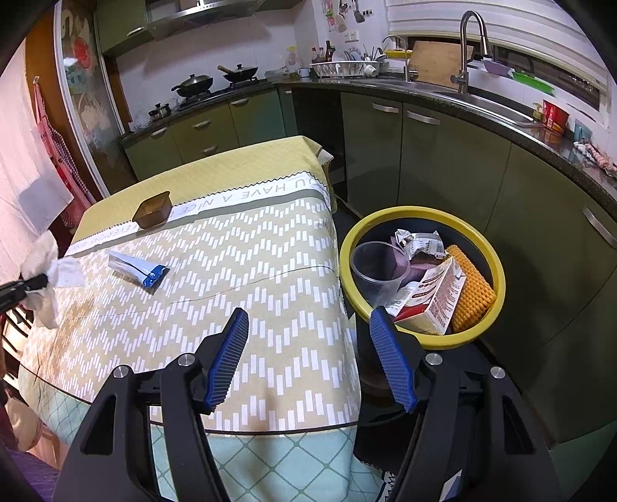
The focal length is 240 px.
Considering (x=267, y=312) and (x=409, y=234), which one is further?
(x=409, y=234)

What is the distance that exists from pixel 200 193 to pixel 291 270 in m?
0.270

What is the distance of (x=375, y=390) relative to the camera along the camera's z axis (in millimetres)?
423

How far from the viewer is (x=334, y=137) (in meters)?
1.195

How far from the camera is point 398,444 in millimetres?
567

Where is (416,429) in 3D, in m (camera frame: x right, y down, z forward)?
(0.031, 0.050, 0.048)

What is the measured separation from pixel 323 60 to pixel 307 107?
2.171 ft

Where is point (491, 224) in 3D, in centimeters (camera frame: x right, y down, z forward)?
(54.8, -8.9, 54.1)

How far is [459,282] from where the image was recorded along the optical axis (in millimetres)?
259

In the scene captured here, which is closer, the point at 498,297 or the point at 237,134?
the point at 498,297

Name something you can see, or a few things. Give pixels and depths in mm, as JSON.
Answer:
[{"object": "yellow-rimmed bin", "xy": [497, 266], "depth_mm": 251}, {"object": "table", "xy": [246, 247], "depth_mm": 273}]

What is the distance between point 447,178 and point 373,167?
1.377 ft

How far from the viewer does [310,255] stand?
9.71 inches

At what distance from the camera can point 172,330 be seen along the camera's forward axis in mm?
202

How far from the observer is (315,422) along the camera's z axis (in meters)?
0.136

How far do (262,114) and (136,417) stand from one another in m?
1.975

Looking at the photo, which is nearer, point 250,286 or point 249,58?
point 250,286

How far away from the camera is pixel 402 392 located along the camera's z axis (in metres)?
0.067
